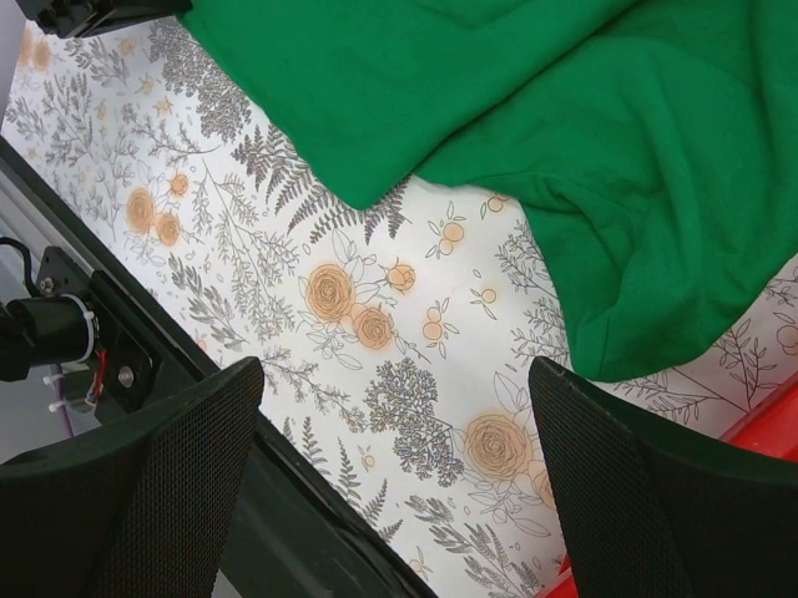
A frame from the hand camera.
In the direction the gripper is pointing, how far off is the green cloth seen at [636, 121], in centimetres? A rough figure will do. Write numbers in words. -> thirteen centimetres
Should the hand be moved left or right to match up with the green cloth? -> right
